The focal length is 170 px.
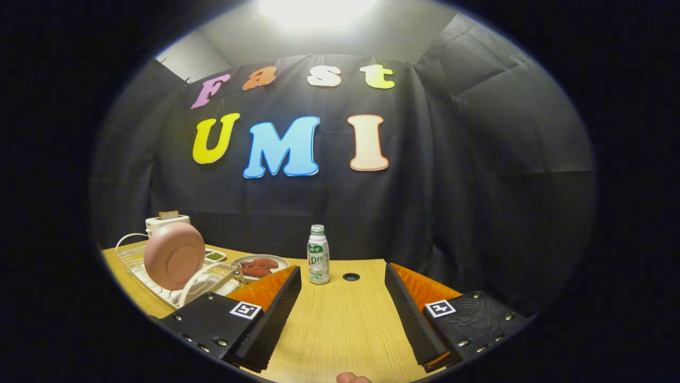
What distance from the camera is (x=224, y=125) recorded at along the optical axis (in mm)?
664

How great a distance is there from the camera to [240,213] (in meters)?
0.656

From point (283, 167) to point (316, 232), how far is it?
1.258 ft

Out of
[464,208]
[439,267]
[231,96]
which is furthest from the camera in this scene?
[231,96]

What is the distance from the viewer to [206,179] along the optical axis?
25.53 inches

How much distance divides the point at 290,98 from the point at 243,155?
15.29 inches

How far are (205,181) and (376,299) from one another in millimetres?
892

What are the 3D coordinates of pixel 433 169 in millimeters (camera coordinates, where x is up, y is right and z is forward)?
(149, 398, 703)

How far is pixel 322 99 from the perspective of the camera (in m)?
0.698

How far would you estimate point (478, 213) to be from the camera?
18.40 inches

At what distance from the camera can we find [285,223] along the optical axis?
662 millimetres

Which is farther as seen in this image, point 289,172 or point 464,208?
point 289,172

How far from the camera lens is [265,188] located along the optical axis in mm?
666

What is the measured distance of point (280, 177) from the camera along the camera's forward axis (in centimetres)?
66.9

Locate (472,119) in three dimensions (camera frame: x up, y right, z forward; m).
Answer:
(0.356, 0.501, 0.476)

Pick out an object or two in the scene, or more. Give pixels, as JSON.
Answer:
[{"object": "white wire dish rack", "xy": [139, 266]}]

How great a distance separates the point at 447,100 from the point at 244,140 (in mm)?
983

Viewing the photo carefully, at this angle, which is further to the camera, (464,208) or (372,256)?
(372,256)
